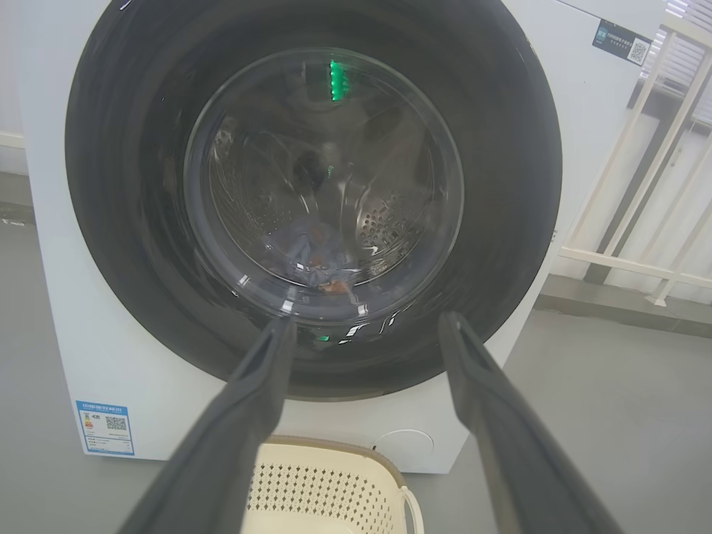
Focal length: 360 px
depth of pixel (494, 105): 33 cm
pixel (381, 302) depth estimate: 46 cm
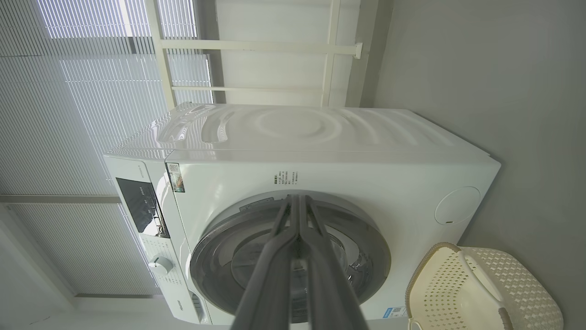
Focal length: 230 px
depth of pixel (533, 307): 35 cm
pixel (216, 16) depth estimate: 115 cm
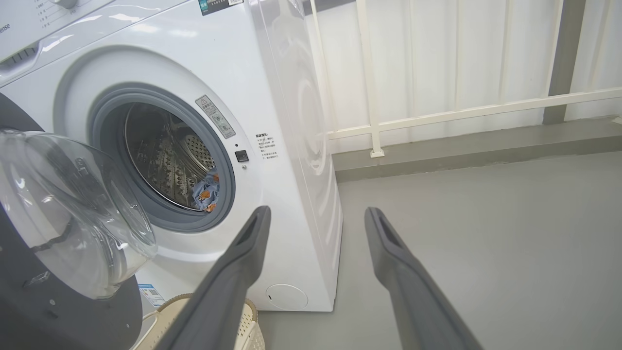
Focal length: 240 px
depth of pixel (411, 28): 106 cm
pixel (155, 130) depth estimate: 75 cm
